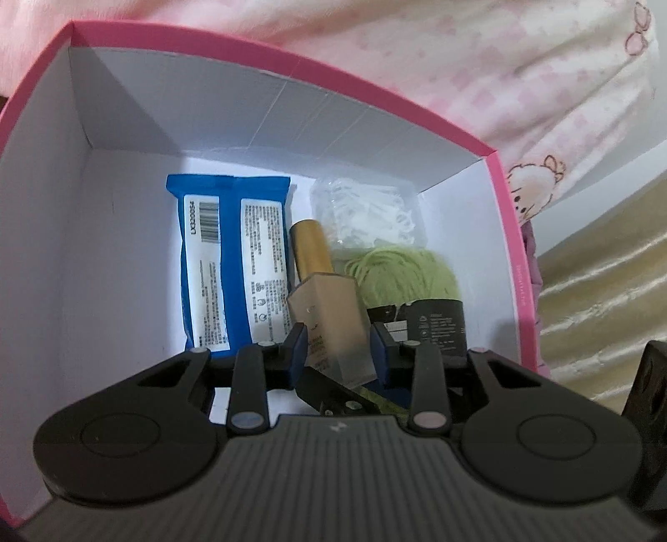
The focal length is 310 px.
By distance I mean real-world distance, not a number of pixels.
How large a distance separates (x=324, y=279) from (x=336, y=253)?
48 mm

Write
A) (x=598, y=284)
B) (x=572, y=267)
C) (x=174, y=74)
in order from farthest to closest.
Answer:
(x=572, y=267) → (x=598, y=284) → (x=174, y=74)

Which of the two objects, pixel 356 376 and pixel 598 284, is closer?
pixel 356 376

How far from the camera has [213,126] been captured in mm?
166

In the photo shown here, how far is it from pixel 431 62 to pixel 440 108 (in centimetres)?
3.8

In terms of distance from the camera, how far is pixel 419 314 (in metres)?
0.182

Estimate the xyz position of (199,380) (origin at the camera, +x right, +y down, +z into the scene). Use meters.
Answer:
(-0.039, 0.034, 0.077)

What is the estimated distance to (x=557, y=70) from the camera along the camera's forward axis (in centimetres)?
16.7

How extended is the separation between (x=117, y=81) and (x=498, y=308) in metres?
0.278

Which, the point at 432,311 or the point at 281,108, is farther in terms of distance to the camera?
the point at 432,311

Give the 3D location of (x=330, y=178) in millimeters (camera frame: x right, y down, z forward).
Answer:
(-4, -61, 228)

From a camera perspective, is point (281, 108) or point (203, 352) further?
point (281, 108)

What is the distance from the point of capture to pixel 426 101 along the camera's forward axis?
19.8cm

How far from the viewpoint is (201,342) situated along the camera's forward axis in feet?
0.519

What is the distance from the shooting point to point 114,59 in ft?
0.320

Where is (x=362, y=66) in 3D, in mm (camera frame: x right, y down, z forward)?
(17, -124, 172)

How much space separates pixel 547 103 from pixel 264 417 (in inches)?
11.22

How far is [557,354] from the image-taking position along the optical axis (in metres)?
0.581

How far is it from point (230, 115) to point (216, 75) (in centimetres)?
3.3

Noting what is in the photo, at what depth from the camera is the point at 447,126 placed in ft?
0.591

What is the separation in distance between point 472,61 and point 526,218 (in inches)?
8.23

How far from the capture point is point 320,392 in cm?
13.4

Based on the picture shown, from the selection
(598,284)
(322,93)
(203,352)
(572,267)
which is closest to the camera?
(203,352)
